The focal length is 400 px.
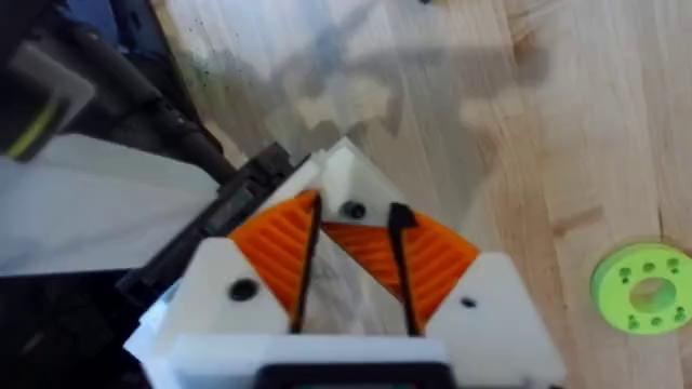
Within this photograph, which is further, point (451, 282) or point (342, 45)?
point (342, 45)

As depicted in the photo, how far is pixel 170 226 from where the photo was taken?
19.0cm

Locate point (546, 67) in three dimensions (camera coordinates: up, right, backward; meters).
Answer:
(0.101, 0.162, -0.328)

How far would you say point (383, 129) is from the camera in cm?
36.1

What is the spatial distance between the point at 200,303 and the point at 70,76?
80 millimetres

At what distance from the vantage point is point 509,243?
377 mm

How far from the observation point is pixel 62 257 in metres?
0.16

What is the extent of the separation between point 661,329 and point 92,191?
0.46 m

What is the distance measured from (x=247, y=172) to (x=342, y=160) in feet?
0.15

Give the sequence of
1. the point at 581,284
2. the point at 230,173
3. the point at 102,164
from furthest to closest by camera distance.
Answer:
the point at 581,284 > the point at 230,173 > the point at 102,164

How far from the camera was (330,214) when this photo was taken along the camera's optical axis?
20.2 centimetres

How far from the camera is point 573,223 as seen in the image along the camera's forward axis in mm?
363

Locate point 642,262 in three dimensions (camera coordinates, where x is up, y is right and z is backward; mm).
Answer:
(-64, 256, -346)

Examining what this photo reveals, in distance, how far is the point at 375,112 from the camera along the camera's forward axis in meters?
0.36

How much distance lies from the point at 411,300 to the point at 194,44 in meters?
0.32

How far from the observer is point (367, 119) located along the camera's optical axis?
0.36 metres

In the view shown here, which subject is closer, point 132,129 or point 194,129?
point 132,129
